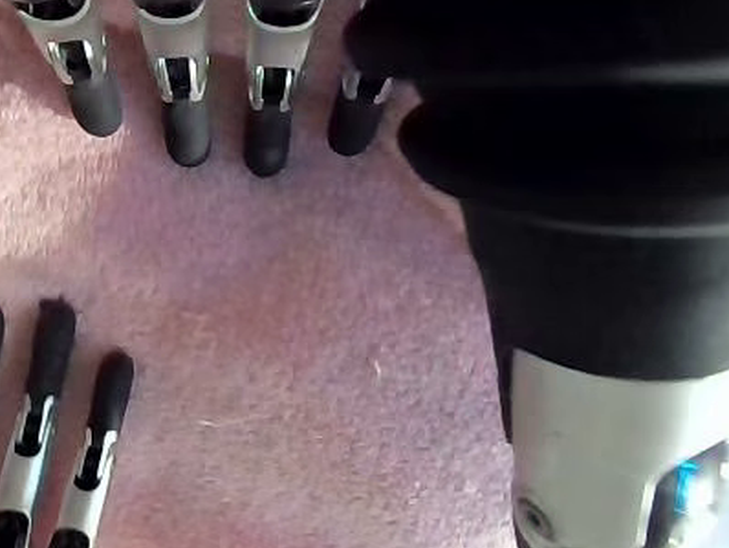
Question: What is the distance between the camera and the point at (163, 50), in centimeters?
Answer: 11.9 cm.

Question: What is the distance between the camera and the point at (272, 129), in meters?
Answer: 0.155 m.

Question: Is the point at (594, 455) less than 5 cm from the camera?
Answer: No.

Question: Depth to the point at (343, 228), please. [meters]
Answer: 0.176 m.

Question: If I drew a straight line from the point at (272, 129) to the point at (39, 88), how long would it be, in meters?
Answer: 0.069 m.

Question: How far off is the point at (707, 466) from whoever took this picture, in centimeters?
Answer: 9.0 cm.

